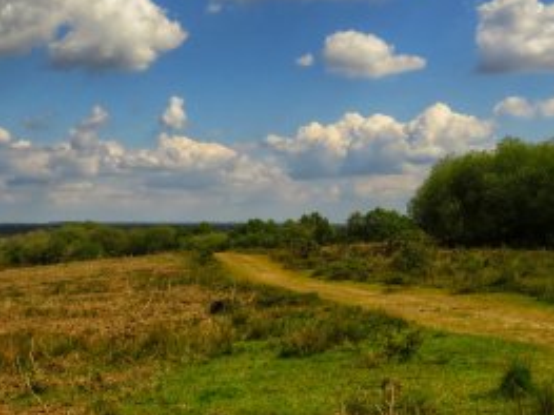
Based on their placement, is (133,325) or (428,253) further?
(428,253)

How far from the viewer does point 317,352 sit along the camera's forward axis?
22.2 metres

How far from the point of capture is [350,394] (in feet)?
52.9

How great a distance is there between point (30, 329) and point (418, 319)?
12.8 meters

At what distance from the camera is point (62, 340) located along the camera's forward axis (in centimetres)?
2442

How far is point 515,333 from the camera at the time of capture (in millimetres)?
23318

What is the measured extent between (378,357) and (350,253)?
44.0m

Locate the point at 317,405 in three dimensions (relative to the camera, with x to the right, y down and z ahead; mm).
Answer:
(793, 3821, 15853)

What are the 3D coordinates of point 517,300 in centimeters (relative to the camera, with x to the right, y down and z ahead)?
(967, 370, 3216)

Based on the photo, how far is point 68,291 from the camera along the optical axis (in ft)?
147

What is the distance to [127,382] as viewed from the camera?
1955 cm

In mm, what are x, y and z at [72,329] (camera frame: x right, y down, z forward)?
(-6823, 4048, 27456)

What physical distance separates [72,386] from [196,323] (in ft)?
30.5

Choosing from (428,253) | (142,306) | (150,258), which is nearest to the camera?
(142,306)

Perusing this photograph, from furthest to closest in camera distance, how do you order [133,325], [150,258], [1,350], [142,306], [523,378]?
[150,258]
[142,306]
[133,325]
[1,350]
[523,378]

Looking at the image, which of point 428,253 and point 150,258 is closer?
point 428,253

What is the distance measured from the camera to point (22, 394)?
1876 cm

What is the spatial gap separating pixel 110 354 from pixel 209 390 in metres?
5.70

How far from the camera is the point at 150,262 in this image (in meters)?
68.7

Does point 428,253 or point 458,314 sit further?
point 428,253

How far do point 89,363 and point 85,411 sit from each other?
5.74 m

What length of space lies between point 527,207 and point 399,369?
60663 millimetres

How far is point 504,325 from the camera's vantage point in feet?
83.0
